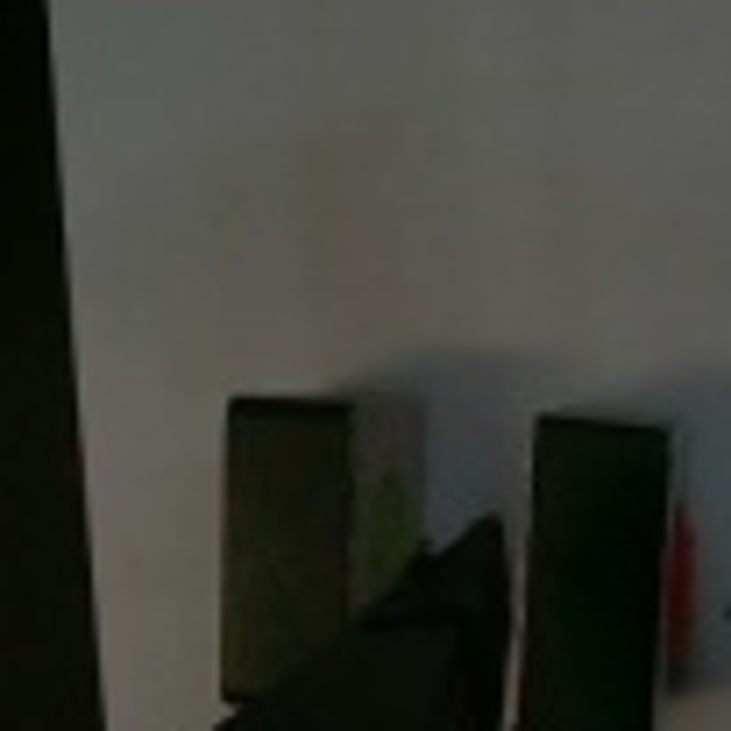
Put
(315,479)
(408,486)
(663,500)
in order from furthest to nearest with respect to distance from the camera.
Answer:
(408,486) > (315,479) > (663,500)

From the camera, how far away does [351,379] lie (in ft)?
0.694

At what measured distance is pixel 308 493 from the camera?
175 mm

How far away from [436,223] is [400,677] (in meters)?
0.113

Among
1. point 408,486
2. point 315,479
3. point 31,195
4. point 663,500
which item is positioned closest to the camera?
point 663,500

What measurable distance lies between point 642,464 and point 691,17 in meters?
0.070

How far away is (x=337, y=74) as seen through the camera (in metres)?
0.214

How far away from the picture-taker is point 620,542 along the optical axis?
15.3 centimetres

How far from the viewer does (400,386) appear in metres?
0.208

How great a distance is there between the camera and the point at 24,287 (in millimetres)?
238

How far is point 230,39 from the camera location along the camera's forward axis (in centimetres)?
22.2

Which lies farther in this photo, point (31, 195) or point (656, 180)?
point (31, 195)

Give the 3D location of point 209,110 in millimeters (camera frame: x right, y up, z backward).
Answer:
(-29, 36, -224)

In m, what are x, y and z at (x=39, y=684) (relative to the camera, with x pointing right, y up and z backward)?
(-0.064, -0.048, -0.235)

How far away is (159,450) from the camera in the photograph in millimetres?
226

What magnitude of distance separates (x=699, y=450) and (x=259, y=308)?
86 millimetres

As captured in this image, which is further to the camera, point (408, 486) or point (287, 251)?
point (287, 251)

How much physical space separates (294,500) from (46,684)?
85 mm

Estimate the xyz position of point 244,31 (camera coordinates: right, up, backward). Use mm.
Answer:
(-22, 47, -221)

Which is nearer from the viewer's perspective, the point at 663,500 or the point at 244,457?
the point at 663,500

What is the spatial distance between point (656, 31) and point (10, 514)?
0.479ft

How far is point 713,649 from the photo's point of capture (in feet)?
0.609
